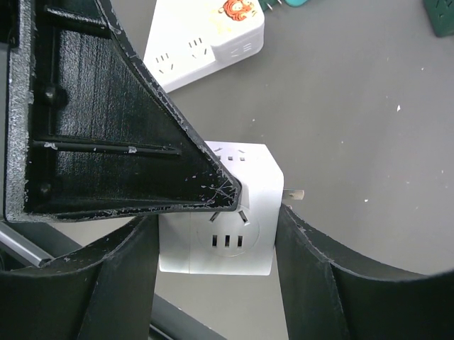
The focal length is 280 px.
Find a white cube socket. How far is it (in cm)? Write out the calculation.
Pixel: (194, 42)
Edges: (147, 46), (262, 46)
Apparent size = 262 − 147 = 115 px
Physical size ≈ 13.3 cm
Depth = focal length × physical size / apparent size = 280 × 13.3 / 115 = 32.4 cm
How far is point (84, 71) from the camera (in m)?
0.088
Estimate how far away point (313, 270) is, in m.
0.085
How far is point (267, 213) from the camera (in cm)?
13.1
